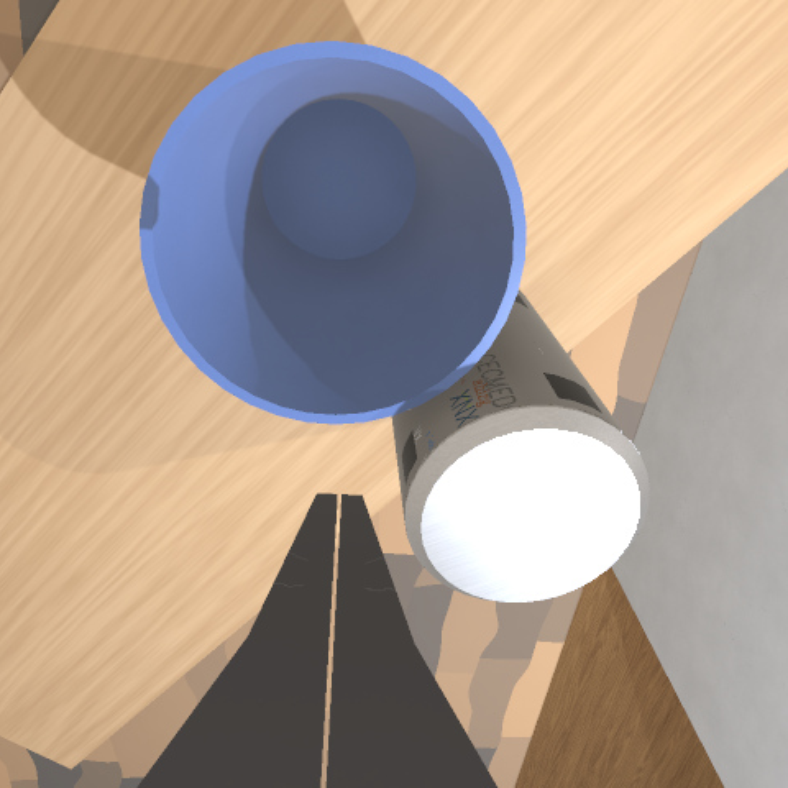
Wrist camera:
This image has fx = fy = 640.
Q: Looking through the gripper camera, what's the vertical distance between the gripper's aim line and the cup?
A: up: 1.0 cm
Q: What's the depth to the can?
A: 16.4 cm
Q: What advance is still needed to bring the fingertips level with the cup?
A: 16.3 cm
